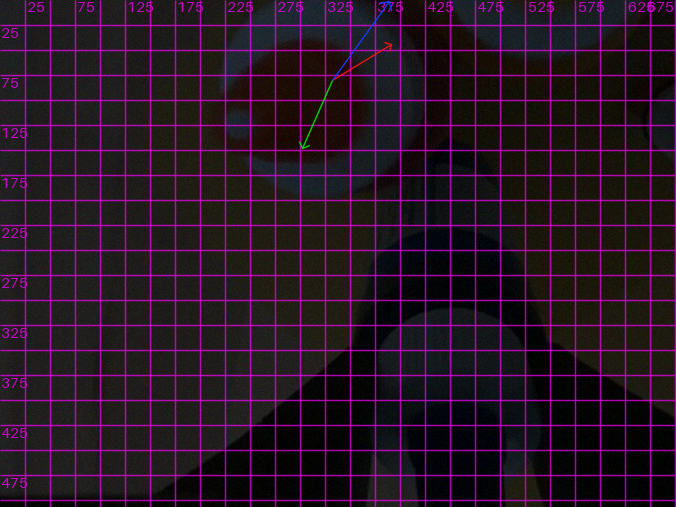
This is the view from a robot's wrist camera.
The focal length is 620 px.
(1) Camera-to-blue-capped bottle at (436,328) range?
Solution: 9.7 cm
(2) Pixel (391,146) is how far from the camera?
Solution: 8.9 cm
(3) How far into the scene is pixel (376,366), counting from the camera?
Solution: 9.5 cm
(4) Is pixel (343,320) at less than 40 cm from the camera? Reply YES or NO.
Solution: YES
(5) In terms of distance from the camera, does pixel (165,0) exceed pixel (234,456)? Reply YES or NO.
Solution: YES
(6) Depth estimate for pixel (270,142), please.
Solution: 7.9 cm
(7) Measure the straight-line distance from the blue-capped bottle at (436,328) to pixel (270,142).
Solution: 3.9 cm
